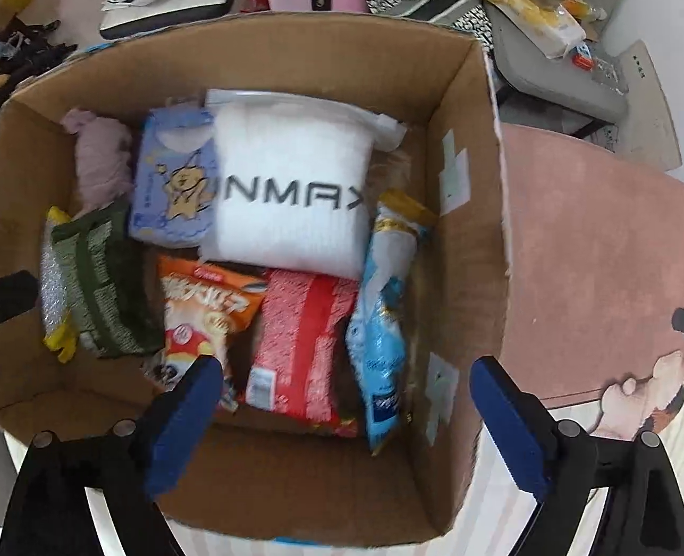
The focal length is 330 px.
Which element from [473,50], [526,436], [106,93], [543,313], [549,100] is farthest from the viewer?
[549,100]

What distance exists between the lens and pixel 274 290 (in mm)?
186

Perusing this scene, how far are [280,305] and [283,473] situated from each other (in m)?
0.101

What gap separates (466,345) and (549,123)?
1.048 metres

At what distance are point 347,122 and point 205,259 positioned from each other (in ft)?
0.376

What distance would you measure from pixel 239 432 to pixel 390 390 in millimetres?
114

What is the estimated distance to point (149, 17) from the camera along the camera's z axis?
49.7cm

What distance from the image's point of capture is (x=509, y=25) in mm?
492

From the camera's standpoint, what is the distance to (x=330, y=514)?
0.447ft

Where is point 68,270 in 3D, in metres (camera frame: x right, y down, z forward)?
(-0.177, -0.002, 0.158)

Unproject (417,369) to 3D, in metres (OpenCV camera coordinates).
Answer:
(0.049, 0.061, 0.207)

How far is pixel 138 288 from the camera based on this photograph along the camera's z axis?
0.204m

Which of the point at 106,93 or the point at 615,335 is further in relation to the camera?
the point at 615,335

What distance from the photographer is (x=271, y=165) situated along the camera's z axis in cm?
15.7

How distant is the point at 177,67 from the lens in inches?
5.76

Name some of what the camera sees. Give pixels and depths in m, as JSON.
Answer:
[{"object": "red pack", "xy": [300, 342], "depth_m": 0.178}, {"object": "open cardboard box", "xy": [294, 491], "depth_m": 0.151}, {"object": "light blue pack", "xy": [379, 332], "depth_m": 0.169}, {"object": "pink rug", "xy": [613, 253], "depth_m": 0.222}, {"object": "orange snack bag", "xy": [203, 310], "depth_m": 0.180}]

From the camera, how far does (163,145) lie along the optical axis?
18.6 centimetres

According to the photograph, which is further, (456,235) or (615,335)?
(615,335)
